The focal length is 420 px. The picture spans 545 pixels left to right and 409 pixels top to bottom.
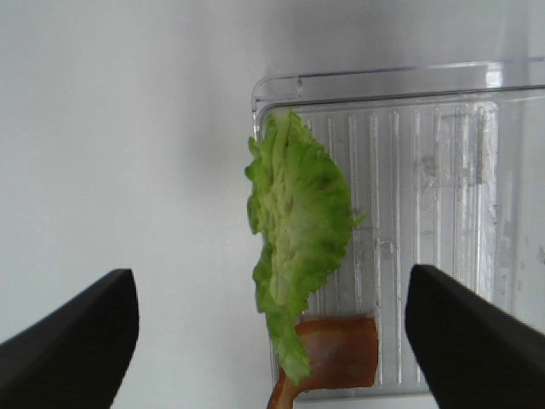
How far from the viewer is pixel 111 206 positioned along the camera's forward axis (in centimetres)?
23.3

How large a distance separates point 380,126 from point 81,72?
15.9cm

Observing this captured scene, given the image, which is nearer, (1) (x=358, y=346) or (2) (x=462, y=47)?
(2) (x=462, y=47)

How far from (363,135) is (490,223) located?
0.086m

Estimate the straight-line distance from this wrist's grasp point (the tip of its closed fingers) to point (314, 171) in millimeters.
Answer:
109

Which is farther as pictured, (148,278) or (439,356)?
(148,278)

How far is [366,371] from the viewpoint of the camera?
0.804ft

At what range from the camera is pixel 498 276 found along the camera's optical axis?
238 mm

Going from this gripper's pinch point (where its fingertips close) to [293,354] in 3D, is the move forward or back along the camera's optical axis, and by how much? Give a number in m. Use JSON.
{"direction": "forward", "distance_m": 0.043}

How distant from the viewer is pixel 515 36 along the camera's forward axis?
0.218 meters

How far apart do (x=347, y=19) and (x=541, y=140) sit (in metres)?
0.123

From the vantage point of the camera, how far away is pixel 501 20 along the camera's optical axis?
216mm

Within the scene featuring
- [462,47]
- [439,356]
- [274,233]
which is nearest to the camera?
[439,356]

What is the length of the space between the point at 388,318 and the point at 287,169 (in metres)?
0.113

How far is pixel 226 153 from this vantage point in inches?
8.97

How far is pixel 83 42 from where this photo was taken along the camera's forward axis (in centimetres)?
21.7

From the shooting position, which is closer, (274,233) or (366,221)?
(274,233)

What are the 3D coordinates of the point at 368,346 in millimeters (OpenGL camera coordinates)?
(56, -92, -242)

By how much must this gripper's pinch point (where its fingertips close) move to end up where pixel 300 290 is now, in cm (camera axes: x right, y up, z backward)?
(1.6, -2.5, -10.6)

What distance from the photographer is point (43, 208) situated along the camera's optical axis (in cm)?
23.3

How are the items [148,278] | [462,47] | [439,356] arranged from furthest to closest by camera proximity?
[148,278], [462,47], [439,356]

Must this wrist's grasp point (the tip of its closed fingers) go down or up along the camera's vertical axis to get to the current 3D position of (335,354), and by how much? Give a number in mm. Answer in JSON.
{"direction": "down", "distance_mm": 65}

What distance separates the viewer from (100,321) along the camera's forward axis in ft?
0.315

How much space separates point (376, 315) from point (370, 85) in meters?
0.131

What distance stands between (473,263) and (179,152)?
0.176m

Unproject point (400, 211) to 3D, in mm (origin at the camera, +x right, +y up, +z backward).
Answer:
(72, -14, -234)

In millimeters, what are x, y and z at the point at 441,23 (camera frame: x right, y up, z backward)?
(87, 83, -216)
